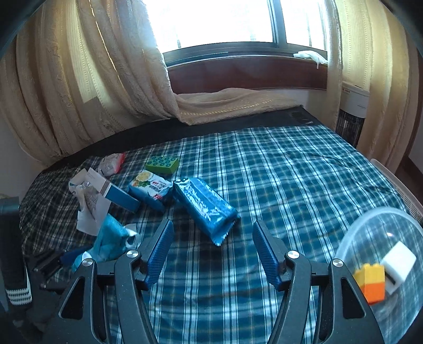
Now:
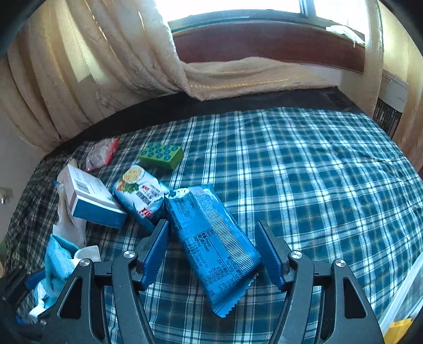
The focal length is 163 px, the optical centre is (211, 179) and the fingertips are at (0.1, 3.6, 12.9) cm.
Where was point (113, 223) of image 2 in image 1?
[131, 208]
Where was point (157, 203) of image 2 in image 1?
[165, 190]
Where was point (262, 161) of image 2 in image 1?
[234, 164]
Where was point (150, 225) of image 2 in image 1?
[160, 206]
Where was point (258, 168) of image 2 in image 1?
[231, 169]
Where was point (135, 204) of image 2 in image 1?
[149, 192]
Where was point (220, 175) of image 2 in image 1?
[205, 175]
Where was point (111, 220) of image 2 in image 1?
[130, 205]
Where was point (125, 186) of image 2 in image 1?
[139, 183]
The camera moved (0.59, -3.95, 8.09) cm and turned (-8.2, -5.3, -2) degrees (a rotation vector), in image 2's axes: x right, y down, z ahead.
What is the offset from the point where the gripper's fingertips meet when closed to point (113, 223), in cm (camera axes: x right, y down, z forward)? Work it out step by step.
Match in image 1: (131, 208)
Lens distortion: too large to triangulate
Estimated depth ≈ 14.3 cm
Right of the camera ≈ -10.2 cm
Down from the camera ≈ 4.6 cm
From the fingertips = (right, down, depth) - fingertips = (-10.2, 4.6, 14.3) - (0.1, 3.6, 12.9) = (-10.3, 1.0, 1.4) cm
Between the fingers? no
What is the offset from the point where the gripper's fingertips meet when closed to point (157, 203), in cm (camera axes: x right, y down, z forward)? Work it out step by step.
Match in image 1: (165, 190)
Lens distortion: small
Corrected for the turn = (165, 190) rotated by (8.2, 5.3, 2) degrees = (181, 165)
Disparity in y = 165 - 203 = -38 px
Pixels from centre = 165 - 179 = -14 px
Depth = (focal length * move down - pixels from centre * move ahead) / disparity = (163 * (-3.95) - (-14) * 8.09) / (-38) = (-643.85 - (-113.26)) / (-38) = -530.59 / (-38) = 14.0 cm
Right of the camera ≈ -4.9 cm
Down from the camera ≈ 2.1 cm
From the fingertips = (right, down, depth) - fingertips = (-4.9, 2.1, 14.0) - (0.1, 3.6, 12.9) = (-5.0, -1.5, 1.1) cm
Between the fingers? maybe
